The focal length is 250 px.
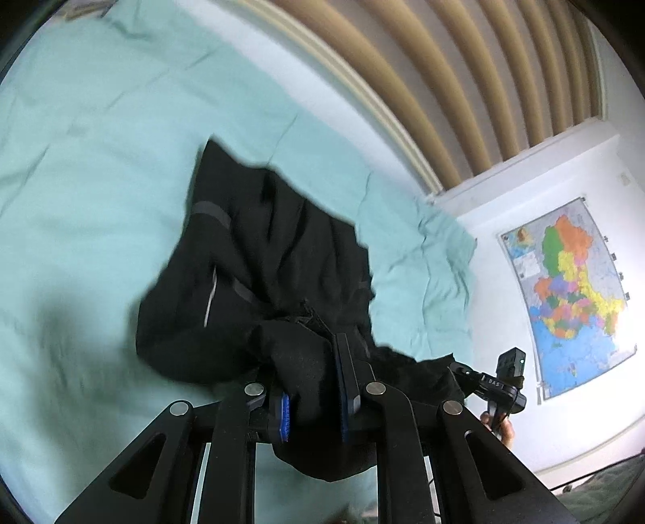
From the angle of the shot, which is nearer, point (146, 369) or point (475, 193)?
point (146, 369)

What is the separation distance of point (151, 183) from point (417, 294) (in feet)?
2.98

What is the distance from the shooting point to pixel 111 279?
20.8cm

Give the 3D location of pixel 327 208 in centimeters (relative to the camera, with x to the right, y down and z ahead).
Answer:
(2.5, -18.2, 68.1)

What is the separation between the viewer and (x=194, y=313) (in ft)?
0.87

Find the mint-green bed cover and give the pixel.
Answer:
(81, 181)

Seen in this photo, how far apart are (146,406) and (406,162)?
1304mm

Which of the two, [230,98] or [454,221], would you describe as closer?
[230,98]

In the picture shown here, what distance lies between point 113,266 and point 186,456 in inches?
10.47

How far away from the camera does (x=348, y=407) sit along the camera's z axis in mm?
69

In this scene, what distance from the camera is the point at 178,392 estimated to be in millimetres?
223

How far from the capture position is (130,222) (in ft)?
0.80

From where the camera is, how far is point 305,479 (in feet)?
0.91

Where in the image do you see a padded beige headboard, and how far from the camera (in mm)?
(444, 81), 638 mm

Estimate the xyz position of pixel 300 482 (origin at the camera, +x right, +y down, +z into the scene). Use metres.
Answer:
(-0.026, 0.307, 0.269)

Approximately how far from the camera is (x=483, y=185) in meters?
1.09

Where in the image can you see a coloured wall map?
(573, 294)

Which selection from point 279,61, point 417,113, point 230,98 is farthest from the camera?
point 417,113

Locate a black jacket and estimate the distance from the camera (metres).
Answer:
(262, 262), 0.348 metres

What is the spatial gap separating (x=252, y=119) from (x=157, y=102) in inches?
10.48

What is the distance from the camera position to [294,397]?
82mm
